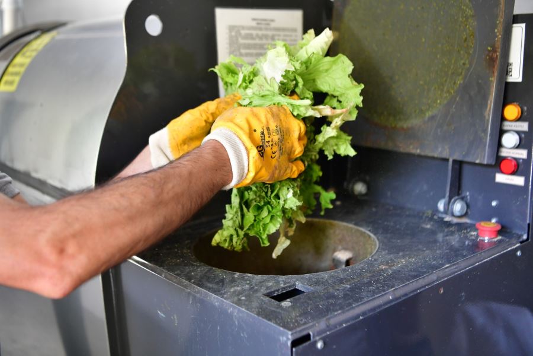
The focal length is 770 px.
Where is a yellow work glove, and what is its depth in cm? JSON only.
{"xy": [260, 143], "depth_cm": 118.4}
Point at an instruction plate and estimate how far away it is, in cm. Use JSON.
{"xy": [254, 31], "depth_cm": 152.2}
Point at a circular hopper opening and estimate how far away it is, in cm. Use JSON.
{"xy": [299, 254], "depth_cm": 151.3}
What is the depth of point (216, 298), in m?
1.13
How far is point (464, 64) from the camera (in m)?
1.31
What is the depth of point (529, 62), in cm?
128.4
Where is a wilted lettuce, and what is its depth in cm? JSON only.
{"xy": [329, 141], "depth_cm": 136.2}
